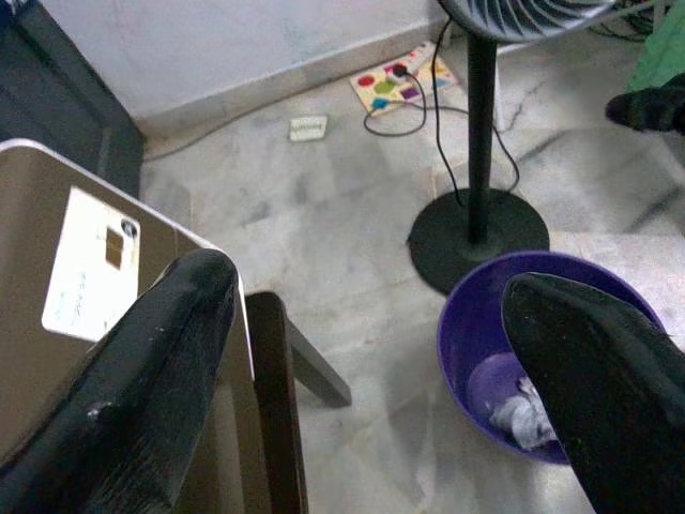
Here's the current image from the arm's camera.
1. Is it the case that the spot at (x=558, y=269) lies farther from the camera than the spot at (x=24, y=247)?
yep
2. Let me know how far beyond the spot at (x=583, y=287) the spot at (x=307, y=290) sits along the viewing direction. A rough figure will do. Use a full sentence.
Compared with the spot at (x=583, y=287), the spot at (x=307, y=290) is farther from the lens by 91 centimeters.
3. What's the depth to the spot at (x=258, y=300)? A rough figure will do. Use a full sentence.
The camera is separated from the spot at (x=258, y=300) by 51 centimeters.
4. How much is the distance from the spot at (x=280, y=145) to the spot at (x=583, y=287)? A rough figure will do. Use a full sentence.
A straight line from the spot at (x=280, y=145) to the spot at (x=583, y=287) would be 123 centimeters long.
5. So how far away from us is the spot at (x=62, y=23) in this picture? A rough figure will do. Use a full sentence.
From the lens, the spot at (x=62, y=23) is about 108 centimeters away.
